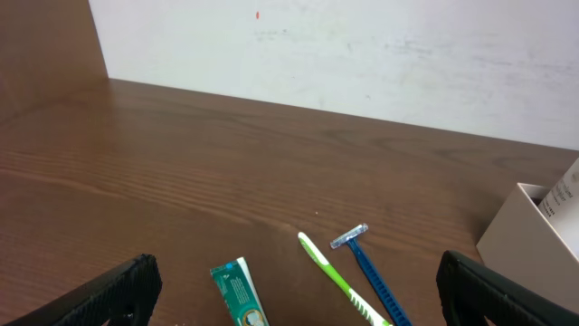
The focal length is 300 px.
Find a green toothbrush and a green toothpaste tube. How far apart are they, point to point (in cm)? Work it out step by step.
Green toothbrush: at (368, 312), depth ~ 24.5 cm
Green toothpaste tube: at (232, 276), depth ~ 26.4 cm
Difference across the image ~ 12.0 cm
Depth difference = 26.4 - 24.5 = 1.9 cm
Distance = sqrt(difference across the image**2 + depth difference**2) = sqrt(12.0**2 + 1.9**2) = 12.1 cm
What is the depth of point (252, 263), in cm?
28.9
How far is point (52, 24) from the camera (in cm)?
52.8
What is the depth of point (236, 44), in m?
0.574
